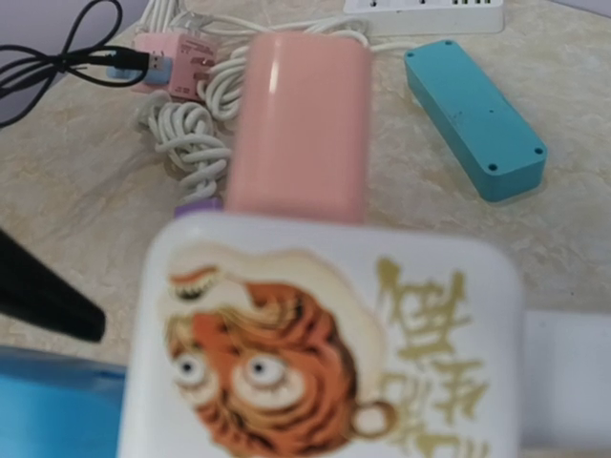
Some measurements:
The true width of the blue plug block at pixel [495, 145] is 5.5 cm.
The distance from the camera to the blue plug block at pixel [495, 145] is 32.2 cm.
